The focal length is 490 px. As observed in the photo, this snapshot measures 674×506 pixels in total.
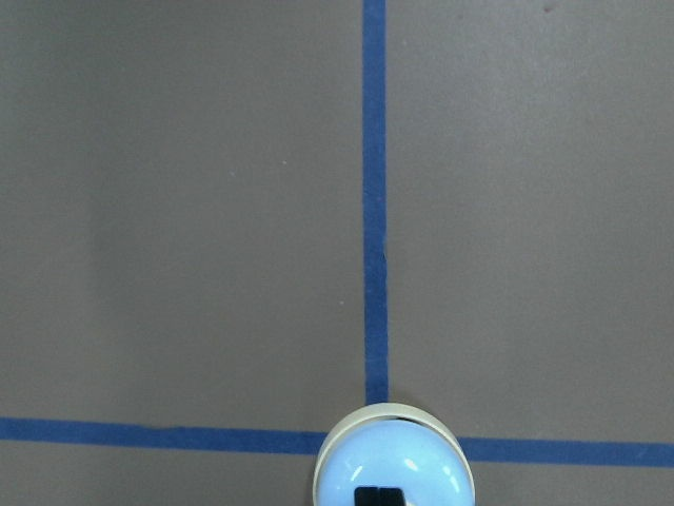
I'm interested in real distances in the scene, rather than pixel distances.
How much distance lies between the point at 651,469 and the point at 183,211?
0.224m

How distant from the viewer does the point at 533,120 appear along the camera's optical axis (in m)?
0.206

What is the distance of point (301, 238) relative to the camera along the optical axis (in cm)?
20.9

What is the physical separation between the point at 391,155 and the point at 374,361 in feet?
0.288

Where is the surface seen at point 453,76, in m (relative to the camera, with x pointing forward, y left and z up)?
(0.208, -0.050, 0.075)

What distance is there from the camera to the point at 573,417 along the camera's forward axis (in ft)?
0.657

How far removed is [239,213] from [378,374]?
0.300 ft

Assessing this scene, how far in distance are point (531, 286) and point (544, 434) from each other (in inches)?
2.42

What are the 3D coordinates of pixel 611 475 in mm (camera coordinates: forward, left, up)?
(199, -113, -92)

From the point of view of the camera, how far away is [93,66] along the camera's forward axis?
0.713 feet

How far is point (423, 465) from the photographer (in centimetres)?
17.2

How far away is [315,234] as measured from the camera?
209 mm

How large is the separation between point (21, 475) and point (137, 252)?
0.112 meters

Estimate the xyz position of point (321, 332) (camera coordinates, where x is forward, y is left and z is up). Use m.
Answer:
(0.207, 0.007, -0.035)

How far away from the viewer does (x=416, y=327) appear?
0.205m

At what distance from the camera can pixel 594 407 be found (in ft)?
0.656

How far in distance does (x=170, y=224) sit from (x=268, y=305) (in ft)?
0.184

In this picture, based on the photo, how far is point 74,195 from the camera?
0.709 ft
